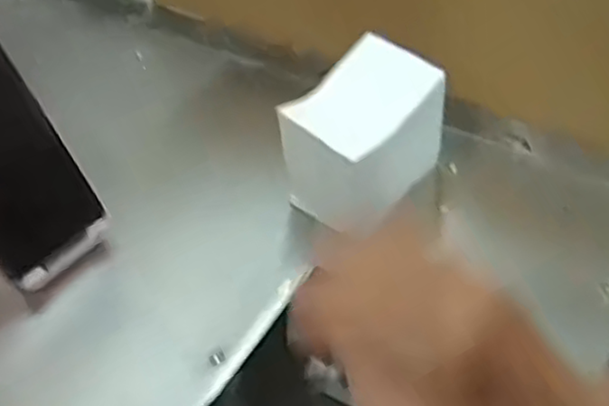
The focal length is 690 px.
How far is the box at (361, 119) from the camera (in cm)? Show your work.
Edge pixels: (364, 35), (362, 226)
True size ≈ 13.5 cm
Size in pixels = √((364 - 362)² + (226 - 35)²) = 191 px
Distance from the camera = focal length · true size / size in pixels = 690 · 13.5 / 191 = 48.8 cm
